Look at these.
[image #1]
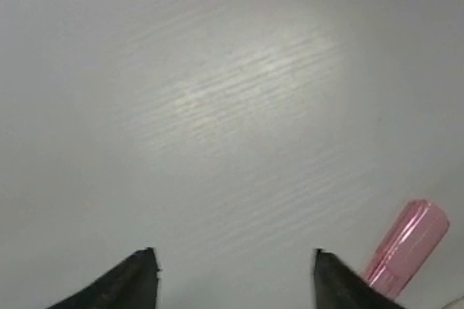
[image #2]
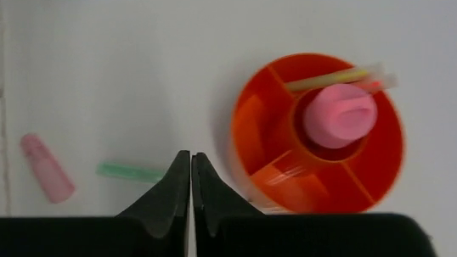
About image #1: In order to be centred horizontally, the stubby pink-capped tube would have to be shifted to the left.
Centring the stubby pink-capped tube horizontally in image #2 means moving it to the right.
